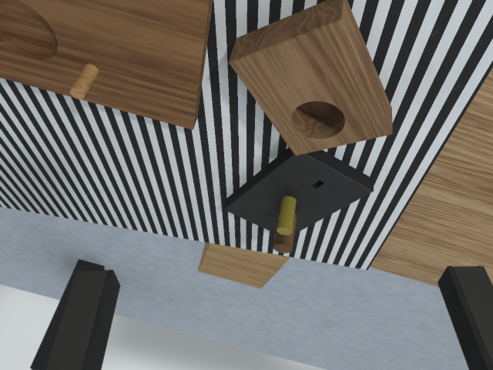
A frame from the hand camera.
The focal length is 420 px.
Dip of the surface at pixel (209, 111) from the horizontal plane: 0°
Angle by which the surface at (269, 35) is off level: 90°
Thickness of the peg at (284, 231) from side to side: 1 cm
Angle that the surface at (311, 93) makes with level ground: 0°
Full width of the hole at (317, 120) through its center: 3 cm
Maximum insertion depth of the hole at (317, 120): 2 cm
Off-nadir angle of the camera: 56°
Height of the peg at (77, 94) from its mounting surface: 2 cm
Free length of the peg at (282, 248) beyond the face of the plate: 3 cm
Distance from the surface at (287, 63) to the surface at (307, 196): 12 cm
